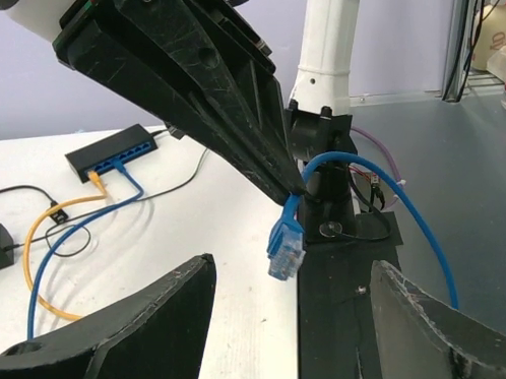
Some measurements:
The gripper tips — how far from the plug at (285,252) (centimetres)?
From the fingertips, the distance to the plug at (285,252) comes to 0.6 cm.
